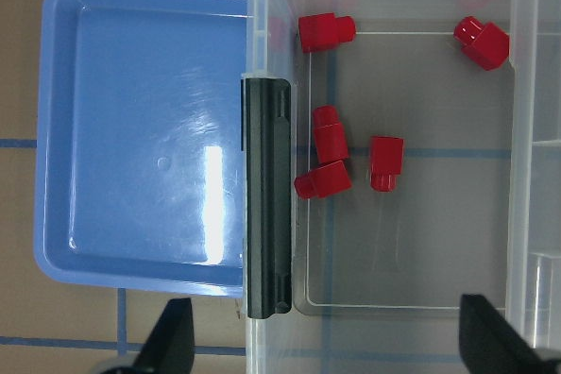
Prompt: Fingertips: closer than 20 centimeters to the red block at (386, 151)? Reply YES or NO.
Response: NO

